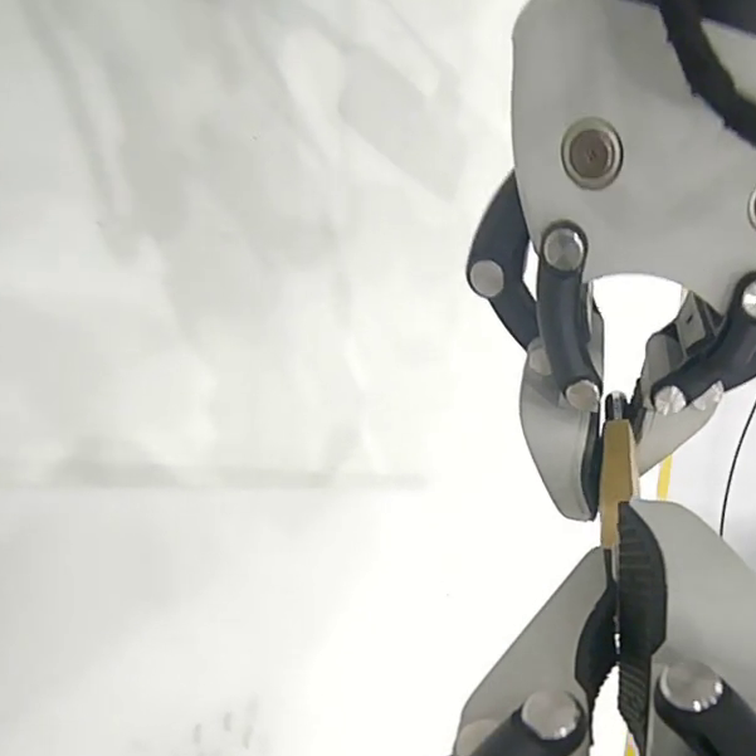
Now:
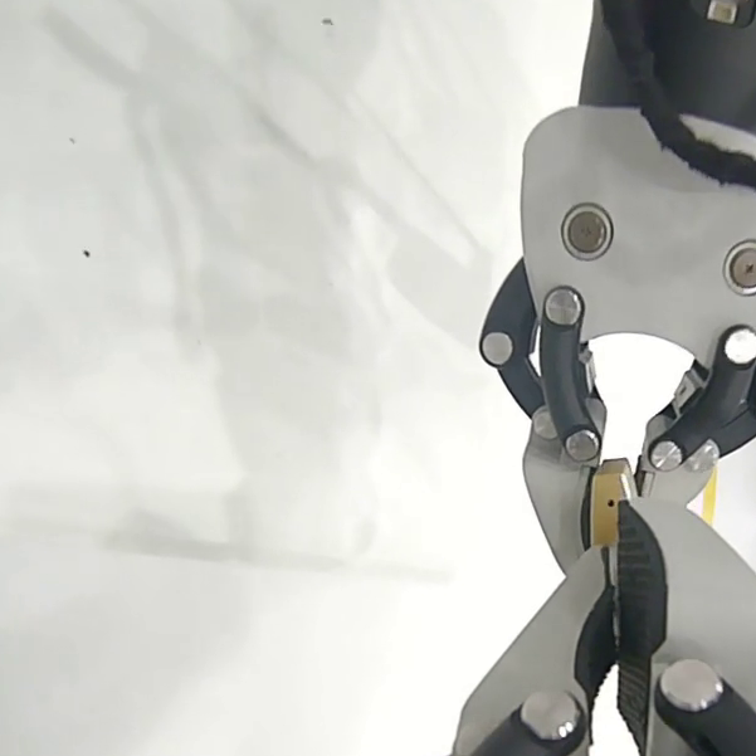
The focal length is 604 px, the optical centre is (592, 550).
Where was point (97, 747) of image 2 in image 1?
[55, 690]
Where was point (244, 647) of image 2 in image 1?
[201, 571]
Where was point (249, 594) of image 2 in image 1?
[200, 514]
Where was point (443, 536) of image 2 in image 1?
[410, 434]
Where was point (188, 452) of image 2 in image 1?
[107, 356]
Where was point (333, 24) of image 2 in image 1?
out of view
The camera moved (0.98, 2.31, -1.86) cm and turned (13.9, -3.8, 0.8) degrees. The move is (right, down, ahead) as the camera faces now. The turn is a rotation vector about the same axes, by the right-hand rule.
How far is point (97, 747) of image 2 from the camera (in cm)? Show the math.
Match in image 1: (55, 690)
Lens distortion: too large to triangulate
Estimated depth ≈ 19.3 cm
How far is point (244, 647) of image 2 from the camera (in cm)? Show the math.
Match in image 1: (201, 571)
Lens distortion: too large to triangulate
Estimated depth ≈ 23.1 cm
